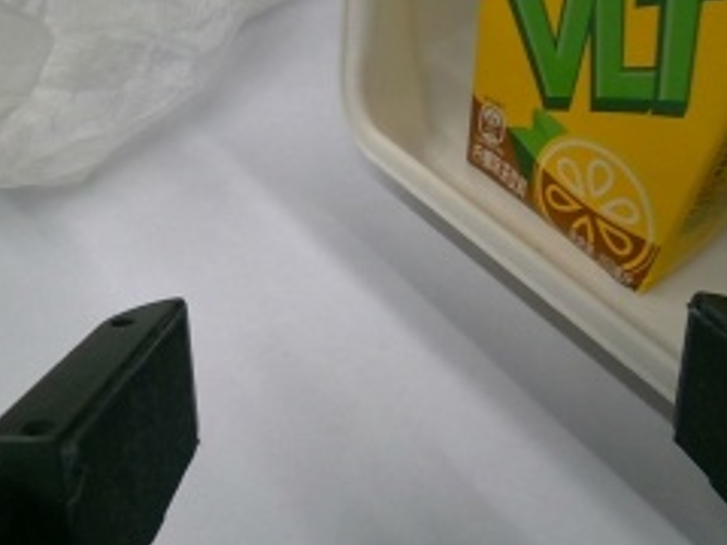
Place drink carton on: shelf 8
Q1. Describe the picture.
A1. A yellow drink carton with green lettering sits in a white tray on a white surface, with a crumpled translucent bag nearby and two black gripper fingers at the edges.

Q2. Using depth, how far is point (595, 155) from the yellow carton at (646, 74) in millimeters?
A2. They're about 26 millimeters apart.

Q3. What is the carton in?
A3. a white tray

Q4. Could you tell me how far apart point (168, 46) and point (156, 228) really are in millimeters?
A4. approx 56 millimeters

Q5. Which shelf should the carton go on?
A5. shelf 8

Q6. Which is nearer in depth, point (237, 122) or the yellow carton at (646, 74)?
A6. The closer one is the yellow carton at (646, 74).

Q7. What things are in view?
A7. yellow drink carton, white tray, crumpled plastic bag, black gripper fingers

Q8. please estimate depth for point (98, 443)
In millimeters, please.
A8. Its depth is about 68 millimeters.

